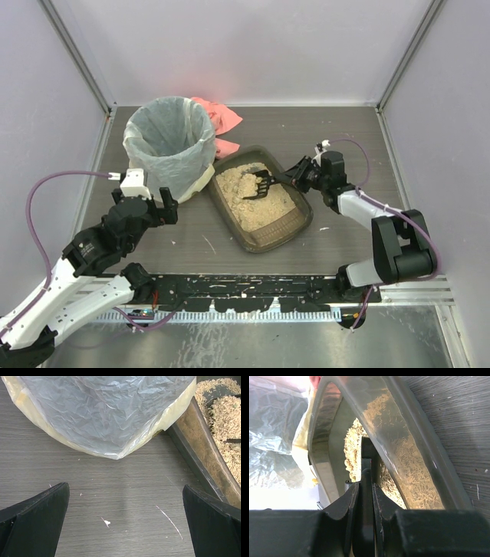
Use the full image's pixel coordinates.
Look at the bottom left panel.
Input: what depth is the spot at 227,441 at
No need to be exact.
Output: 0.38 meters
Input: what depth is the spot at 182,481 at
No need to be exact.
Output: 0.38 meters
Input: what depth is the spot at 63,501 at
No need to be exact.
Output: 0.14 meters
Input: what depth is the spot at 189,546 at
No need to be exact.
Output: 0.35 meters
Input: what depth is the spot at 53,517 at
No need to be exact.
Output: 0.12 meters
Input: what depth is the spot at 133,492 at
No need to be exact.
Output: 0.36 meters
